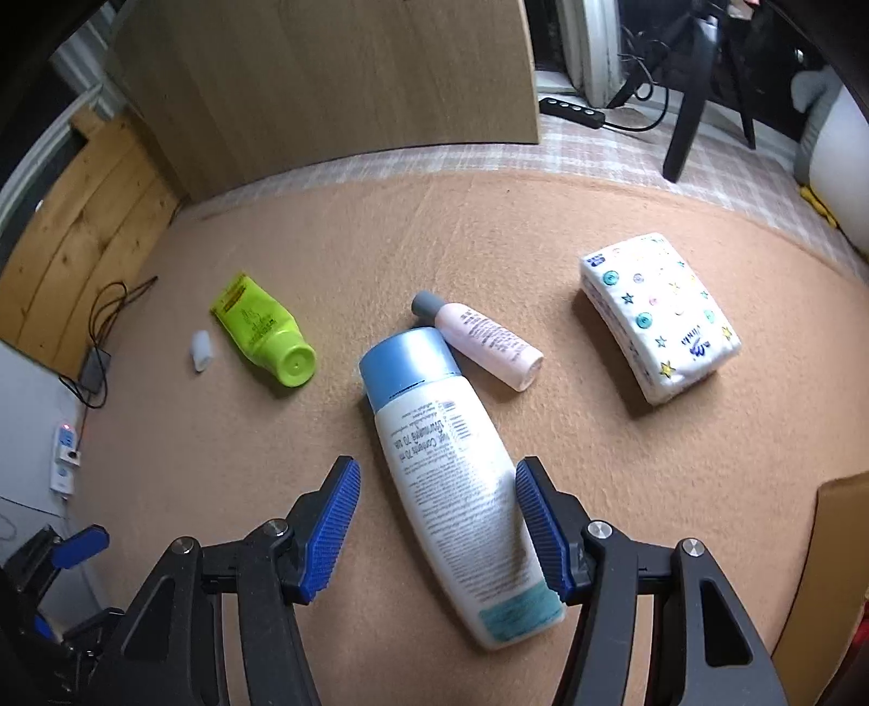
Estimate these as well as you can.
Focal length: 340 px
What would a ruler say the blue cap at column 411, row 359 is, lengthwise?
I make the blue cap at column 411, row 359 about 1.6 in.
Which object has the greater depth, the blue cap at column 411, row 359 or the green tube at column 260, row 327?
My answer is the green tube.
